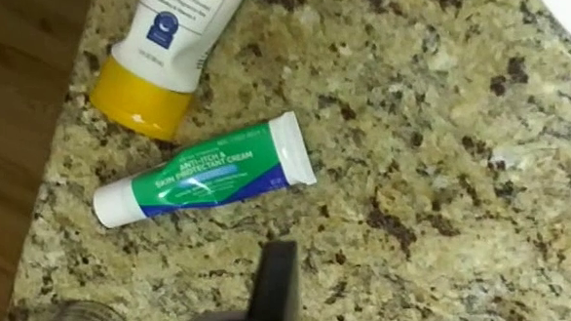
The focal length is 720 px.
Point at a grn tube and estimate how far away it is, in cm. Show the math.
Location: (248, 162)
Endpoints: (96, 212), (304, 147)
Size in pixels = sqrt((304 - 96)**2 + (212 - 147)**2) = 218 px
Actual size ~ 11.5 cm
Distance = focal length * actual size / size in pixels = 720 * 11.5 / 218 = 38.0 cm
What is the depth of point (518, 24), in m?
0.33
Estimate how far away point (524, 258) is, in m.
0.36
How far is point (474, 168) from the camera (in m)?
0.35
